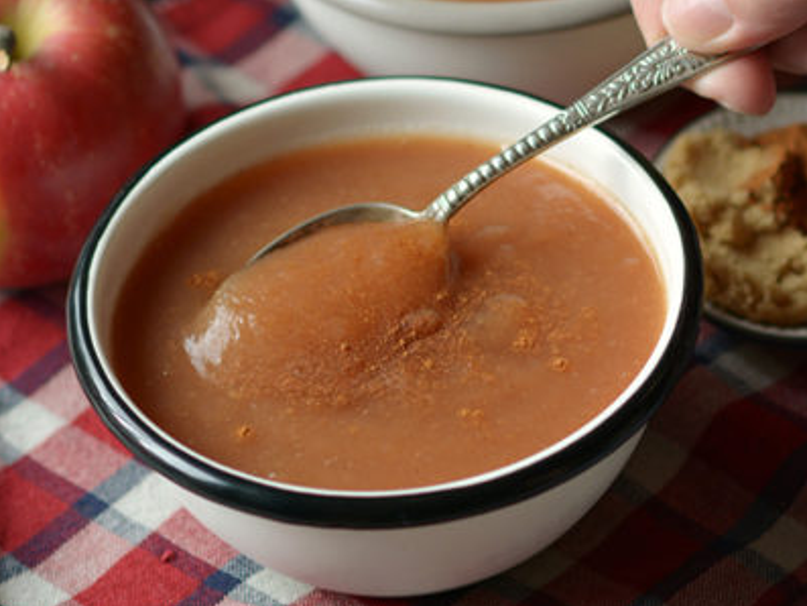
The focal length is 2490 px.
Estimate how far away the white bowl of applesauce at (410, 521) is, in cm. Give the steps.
Edge pixels: (68, 335), (696, 335)
Real size ≈ 13.5 cm
Size in pixels = 696 − 68 = 628 px
Depth = focal length × real size ÷ size in pixels = 2490 × 13.5 ÷ 628 = 53.5 cm
